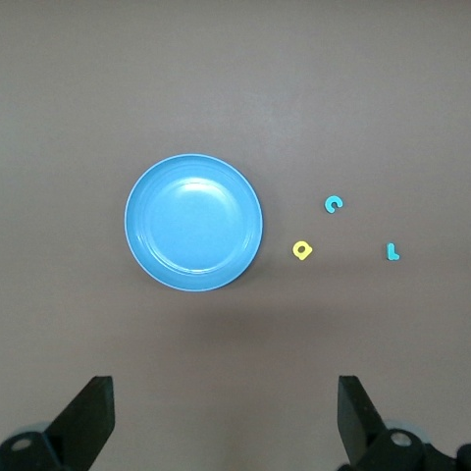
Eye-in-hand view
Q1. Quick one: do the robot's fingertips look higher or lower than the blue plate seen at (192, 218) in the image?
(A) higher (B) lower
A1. (B)

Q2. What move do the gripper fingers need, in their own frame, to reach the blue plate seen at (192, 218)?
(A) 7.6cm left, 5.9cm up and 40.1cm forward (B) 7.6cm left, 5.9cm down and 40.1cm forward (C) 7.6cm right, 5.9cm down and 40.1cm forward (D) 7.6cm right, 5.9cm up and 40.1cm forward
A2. (A)

